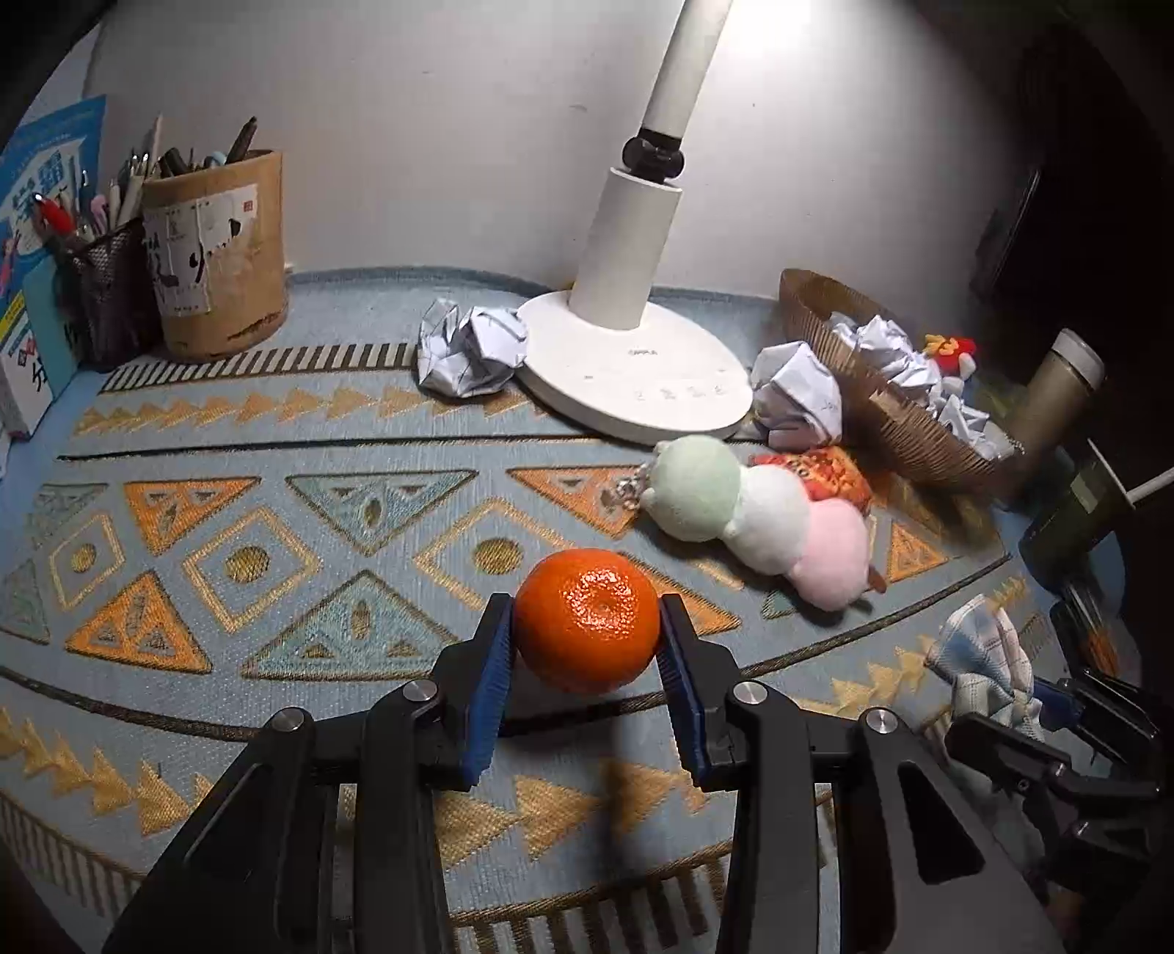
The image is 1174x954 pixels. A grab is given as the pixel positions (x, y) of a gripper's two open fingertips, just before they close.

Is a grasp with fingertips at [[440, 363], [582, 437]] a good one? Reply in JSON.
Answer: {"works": false, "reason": "slips"}

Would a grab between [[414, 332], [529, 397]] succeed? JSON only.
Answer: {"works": true}

